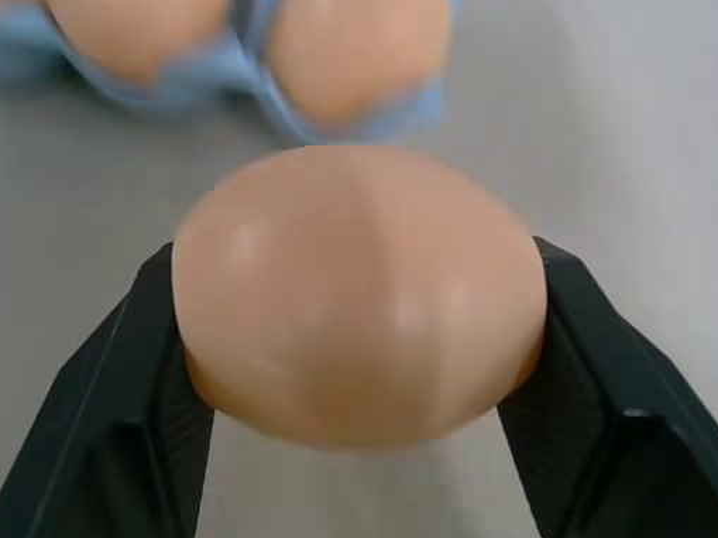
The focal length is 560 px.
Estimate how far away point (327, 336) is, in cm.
6.1
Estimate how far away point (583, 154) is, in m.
0.149
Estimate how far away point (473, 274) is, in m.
0.065
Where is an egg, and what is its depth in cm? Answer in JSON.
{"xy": [360, 294], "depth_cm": 6.1}
